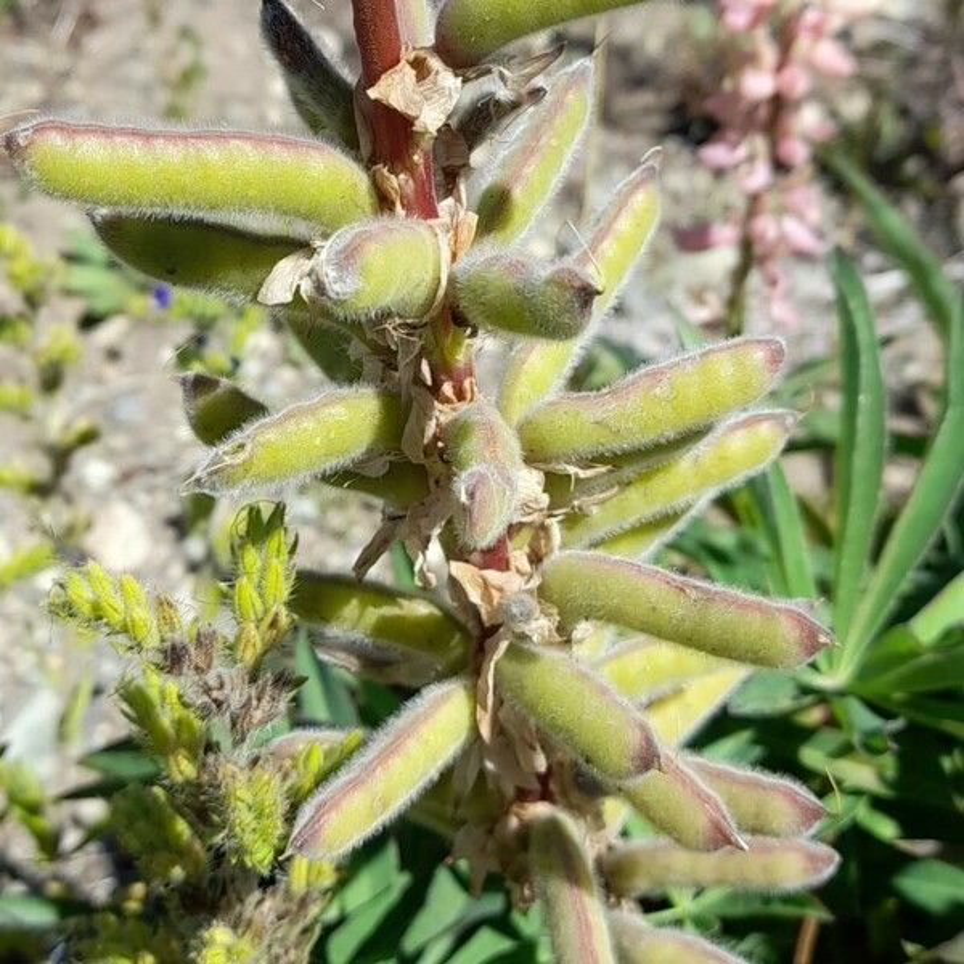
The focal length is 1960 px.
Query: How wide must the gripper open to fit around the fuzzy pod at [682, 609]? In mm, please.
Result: 9 mm.
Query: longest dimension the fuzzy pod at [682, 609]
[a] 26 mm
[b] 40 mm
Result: [b]
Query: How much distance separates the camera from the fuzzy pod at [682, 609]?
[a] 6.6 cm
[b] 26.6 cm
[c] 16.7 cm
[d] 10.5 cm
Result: [b]
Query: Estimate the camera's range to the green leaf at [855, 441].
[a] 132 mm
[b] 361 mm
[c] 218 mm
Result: [b]
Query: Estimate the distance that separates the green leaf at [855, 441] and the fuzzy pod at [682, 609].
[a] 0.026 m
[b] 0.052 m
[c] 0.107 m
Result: [c]
